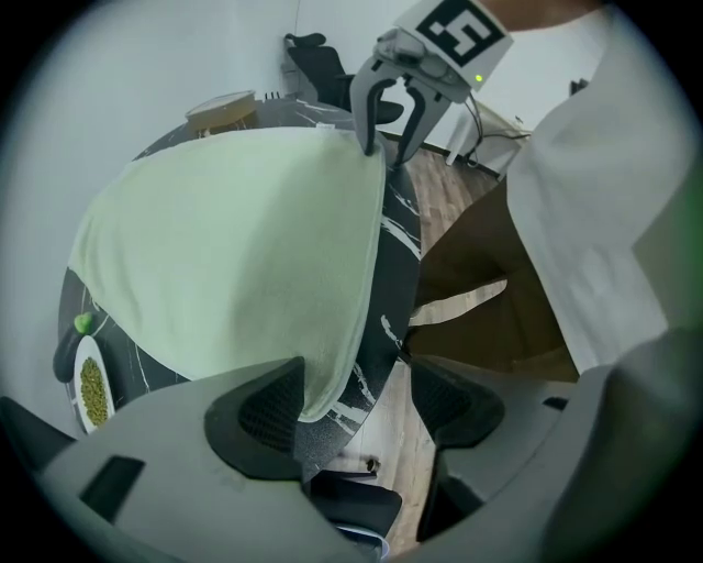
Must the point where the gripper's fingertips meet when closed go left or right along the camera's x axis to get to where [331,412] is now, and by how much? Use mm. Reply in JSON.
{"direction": "left", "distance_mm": 23}

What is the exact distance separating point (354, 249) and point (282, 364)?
96mm

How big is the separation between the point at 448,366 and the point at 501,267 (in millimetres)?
290

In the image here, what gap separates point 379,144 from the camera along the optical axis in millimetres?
187

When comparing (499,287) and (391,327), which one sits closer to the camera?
(391,327)

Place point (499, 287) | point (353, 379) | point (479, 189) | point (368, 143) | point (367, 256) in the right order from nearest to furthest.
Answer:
point (353, 379), point (367, 256), point (368, 143), point (499, 287), point (479, 189)

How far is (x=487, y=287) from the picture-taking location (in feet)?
3.231

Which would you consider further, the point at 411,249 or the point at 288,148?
the point at 288,148

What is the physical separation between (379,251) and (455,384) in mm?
110

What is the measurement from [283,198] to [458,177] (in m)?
1.945

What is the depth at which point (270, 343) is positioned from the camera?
11.3cm

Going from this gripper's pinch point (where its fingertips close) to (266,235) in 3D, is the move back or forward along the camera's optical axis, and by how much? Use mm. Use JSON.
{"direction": "forward", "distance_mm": 23}

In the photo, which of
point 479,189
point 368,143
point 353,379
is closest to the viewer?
point 353,379

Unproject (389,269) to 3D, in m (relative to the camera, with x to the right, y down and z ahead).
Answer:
(0.029, -0.008, 0.134)

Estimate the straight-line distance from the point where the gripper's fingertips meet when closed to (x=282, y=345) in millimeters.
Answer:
62

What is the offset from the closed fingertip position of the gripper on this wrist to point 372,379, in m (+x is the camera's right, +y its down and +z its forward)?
(0.005, 0.015, -0.007)

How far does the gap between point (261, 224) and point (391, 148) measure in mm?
215

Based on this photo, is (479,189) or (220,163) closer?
(220,163)

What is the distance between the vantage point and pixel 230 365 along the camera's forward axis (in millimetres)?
104

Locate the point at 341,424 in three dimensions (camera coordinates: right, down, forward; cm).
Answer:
(-0.9, 9.7, 9.0)

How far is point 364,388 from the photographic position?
10.0cm

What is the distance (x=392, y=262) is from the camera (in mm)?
137

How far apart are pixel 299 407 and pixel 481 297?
124.4 centimetres

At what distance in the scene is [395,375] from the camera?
2.384 ft

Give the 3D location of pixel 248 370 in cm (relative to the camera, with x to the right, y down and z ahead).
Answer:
(-4.7, 4.1, 6.2)

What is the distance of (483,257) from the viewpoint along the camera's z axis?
0.265 meters

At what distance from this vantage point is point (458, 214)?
1165 millimetres
